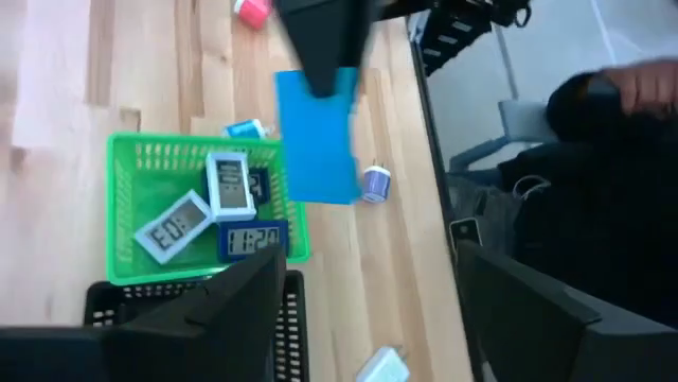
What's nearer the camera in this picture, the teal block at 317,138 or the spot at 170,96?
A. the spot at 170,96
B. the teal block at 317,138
B.
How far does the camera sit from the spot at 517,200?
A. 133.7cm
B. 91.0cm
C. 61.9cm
B.
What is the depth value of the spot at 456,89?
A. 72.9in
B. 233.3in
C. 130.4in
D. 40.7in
A.
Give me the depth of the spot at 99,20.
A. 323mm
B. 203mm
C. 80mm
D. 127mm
A.
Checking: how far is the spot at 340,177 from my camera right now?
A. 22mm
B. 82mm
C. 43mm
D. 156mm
D.
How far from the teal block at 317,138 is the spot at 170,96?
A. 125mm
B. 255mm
B.
